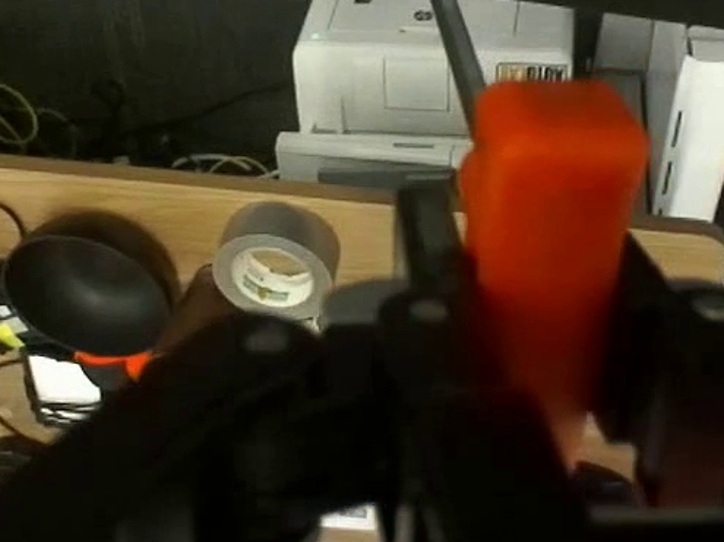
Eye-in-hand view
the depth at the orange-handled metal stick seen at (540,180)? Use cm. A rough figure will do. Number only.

13

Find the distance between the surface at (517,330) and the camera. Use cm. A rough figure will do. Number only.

14

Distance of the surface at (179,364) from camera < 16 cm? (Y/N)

Y

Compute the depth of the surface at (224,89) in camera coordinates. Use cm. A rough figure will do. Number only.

177

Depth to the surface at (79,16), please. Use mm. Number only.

1733

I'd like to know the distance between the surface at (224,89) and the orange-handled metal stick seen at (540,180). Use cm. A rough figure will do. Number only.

168

